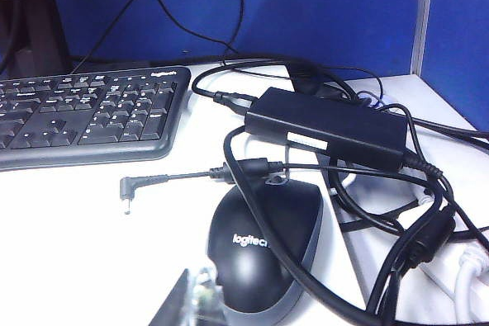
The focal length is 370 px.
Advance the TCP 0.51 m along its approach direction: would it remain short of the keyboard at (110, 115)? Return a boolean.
False
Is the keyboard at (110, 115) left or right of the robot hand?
From what I can see, left.
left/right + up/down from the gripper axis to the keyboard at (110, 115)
You'd move 0.114 m to the left and 0.103 m down.
